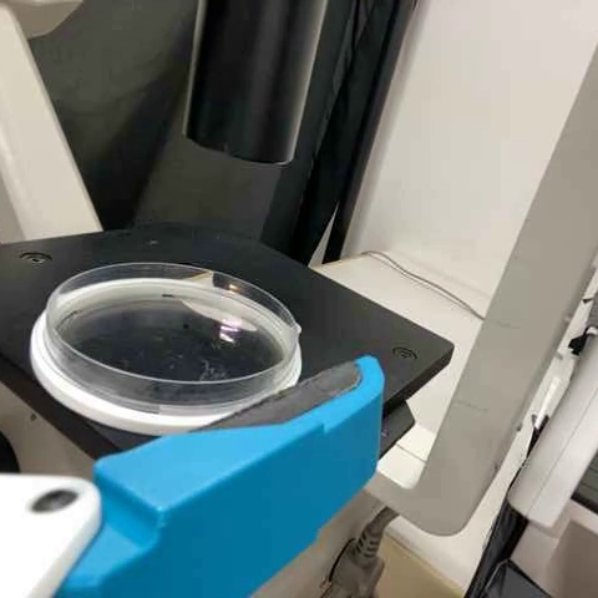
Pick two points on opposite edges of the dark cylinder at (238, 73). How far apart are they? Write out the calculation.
Physical size ≈ 4.3 cm
Edge pixels: (191, 67), (307, 83)
Apparent size = √((307 − 191)² + (83 − 67)²) = 117 px
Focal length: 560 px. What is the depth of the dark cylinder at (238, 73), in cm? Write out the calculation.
Depth = focal length × physical size ÷ apparent size = 560 × 4.3 ÷ 117 = 20.6 cm
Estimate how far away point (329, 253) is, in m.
1.094
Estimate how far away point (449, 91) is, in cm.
96.0
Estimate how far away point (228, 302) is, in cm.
25.9
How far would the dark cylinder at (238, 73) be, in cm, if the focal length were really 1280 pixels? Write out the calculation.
Depth = focal length × physical size ÷ apparent size = 1280 × 4.3 ÷ 117 = 47.0 cm
